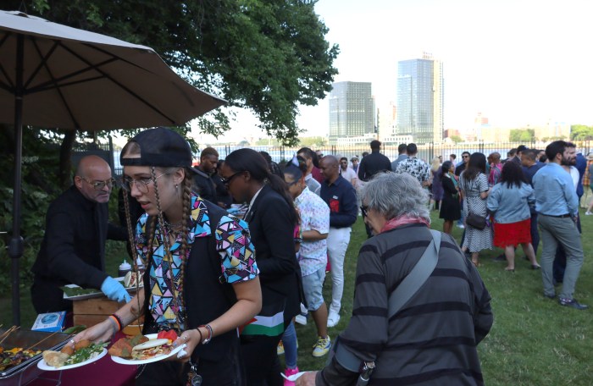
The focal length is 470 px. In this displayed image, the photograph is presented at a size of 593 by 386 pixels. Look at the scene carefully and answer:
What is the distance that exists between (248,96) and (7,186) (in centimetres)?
618

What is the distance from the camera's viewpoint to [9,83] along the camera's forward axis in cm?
335

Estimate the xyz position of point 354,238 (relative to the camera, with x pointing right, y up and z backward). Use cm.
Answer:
(149, -117, -1209)

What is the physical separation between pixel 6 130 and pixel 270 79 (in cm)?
612

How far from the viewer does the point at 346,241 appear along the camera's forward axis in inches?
233

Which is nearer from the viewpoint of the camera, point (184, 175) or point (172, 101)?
point (184, 175)

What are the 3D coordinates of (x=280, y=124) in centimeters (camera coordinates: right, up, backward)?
(-46, 204, -1390)

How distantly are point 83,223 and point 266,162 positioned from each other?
1.30m

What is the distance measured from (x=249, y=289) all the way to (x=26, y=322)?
214 inches

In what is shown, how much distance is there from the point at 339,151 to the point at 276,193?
41920 millimetres

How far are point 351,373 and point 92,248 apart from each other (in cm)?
211

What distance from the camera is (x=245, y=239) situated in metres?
2.03

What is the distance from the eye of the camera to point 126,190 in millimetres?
2102

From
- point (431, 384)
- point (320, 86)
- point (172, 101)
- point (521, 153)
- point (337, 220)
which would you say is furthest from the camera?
point (320, 86)

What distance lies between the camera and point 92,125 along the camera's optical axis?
4.20 meters

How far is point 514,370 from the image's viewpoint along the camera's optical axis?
15.5 ft

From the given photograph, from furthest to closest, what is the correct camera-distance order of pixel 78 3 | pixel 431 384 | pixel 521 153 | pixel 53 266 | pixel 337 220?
pixel 521 153, pixel 78 3, pixel 337 220, pixel 53 266, pixel 431 384

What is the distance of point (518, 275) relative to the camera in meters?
8.09

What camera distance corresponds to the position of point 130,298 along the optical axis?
290cm

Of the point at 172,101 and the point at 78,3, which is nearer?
the point at 172,101

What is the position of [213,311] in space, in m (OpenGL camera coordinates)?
(-0.36, -0.51, -2.03)

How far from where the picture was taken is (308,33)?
65.4 feet

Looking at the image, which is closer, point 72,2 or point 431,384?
point 431,384
